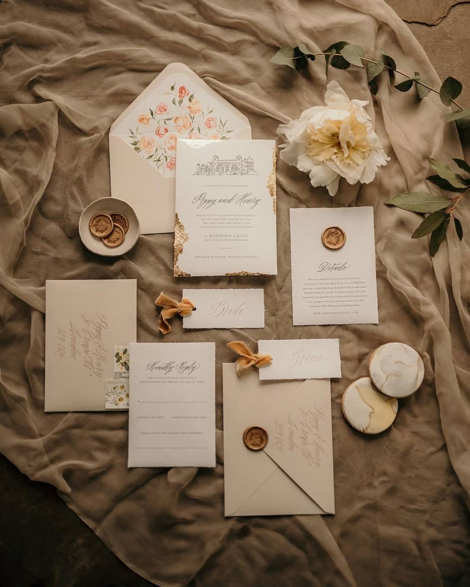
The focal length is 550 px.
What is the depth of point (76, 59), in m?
0.69
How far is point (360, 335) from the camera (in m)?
0.68
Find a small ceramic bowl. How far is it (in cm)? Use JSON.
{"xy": [109, 210], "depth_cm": 68.1}
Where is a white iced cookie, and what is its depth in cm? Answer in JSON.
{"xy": [396, 370], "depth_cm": 64.8}
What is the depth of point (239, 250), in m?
0.67
